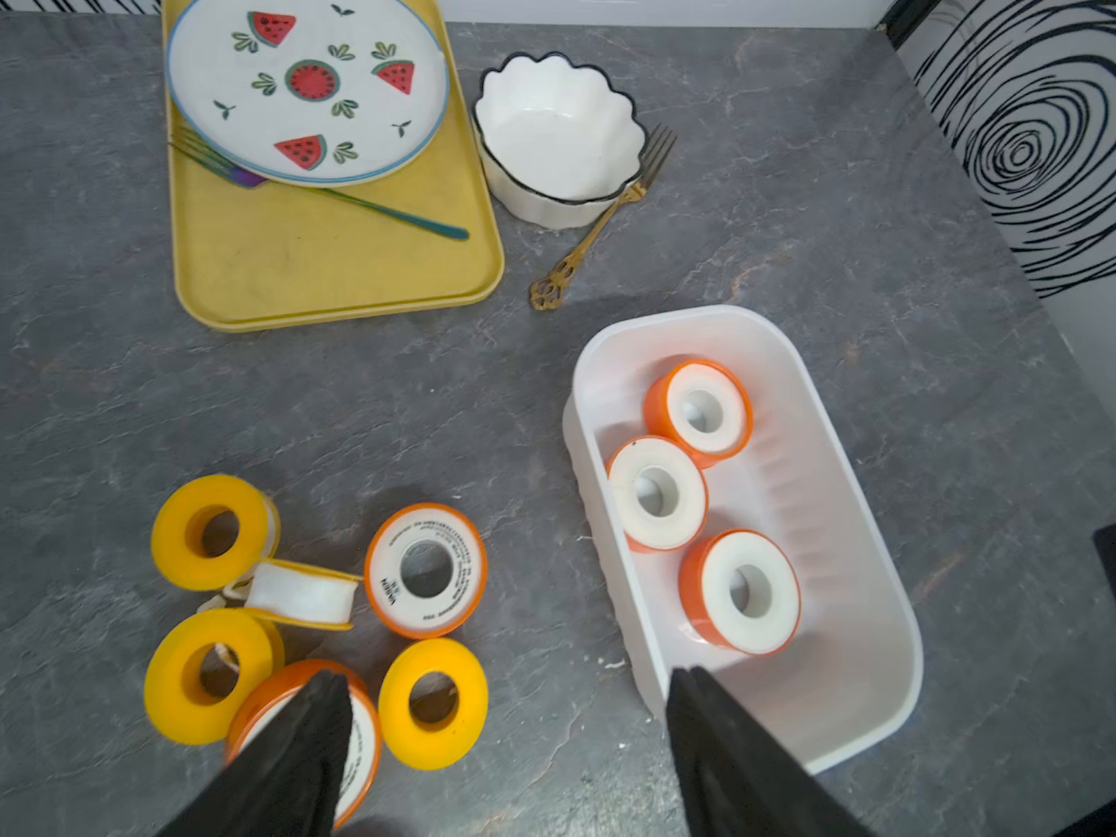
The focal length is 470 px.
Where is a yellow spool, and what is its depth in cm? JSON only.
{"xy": [425, 745], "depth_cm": 24.3}
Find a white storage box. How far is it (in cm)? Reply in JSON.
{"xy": [830, 692], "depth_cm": 28.4}
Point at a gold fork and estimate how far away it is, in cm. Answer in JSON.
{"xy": [546, 291], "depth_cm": 36.5}
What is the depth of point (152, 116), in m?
0.350
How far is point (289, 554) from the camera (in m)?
0.281
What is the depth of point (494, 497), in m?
0.313
